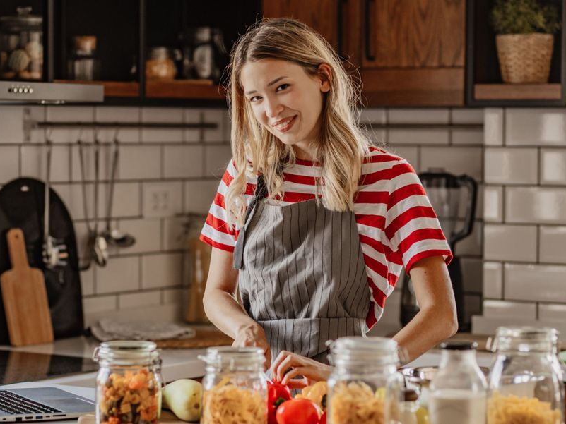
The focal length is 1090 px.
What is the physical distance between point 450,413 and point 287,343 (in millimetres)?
734

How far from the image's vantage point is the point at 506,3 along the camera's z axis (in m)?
3.35

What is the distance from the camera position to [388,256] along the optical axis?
6.76 ft

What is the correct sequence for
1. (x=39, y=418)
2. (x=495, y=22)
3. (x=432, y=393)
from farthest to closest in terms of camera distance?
(x=495, y=22) → (x=39, y=418) → (x=432, y=393)

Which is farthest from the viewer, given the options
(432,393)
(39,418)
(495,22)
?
(495,22)

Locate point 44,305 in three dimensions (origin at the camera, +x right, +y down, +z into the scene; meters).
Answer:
(-0.73, 0.29, 3.34)

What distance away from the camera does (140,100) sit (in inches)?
136

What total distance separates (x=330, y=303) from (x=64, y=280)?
163 cm

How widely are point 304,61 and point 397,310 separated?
189 cm

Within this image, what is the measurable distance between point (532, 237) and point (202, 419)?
6.97 ft

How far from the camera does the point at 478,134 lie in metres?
3.62

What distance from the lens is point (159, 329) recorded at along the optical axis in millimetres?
3462

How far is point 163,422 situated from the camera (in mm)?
1733

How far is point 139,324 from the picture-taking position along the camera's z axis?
11.6 feet

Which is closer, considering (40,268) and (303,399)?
(303,399)

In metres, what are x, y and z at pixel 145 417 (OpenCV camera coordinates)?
(-0.19, 0.28, 1.50)

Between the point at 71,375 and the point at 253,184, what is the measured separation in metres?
0.95

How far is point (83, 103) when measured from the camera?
3379 mm

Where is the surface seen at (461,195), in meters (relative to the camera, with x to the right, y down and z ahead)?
(0.59, -0.05, 3.59)

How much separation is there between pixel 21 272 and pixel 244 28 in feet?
3.93

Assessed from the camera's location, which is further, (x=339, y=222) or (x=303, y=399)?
(x=339, y=222)

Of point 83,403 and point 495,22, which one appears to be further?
point 495,22

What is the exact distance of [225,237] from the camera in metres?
2.18
